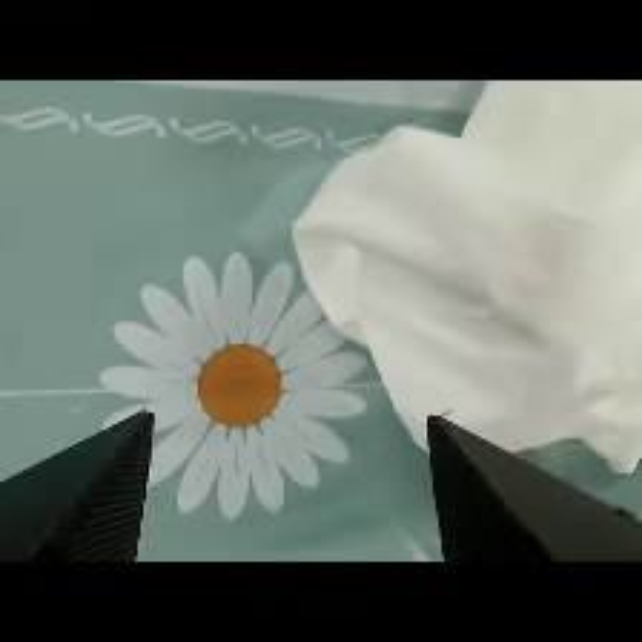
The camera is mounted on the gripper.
(1) From where this photo was taken, how far away is the point at (328, 139) in mm?
Solution: 308
(2) From where this photo was taken, how far away is the point at (566, 282) in mm?
Solution: 338
(3) From where this photo was taken, how far away is the point at (73, 285) in mm?
Solution: 280
(4) From where this photo was taken, how far away is the point at (267, 348) in mm?
Solution: 305
(5) From where this photo was taken, how far away is the point at (24, 462) in mm?
Solution: 280
(6) From where this photo was taken, how far away is the point at (184, 216) in mm?
Solution: 291
(7) How far off is the point at (302, 388) from whoever took this picture in mm?
Solution: 311
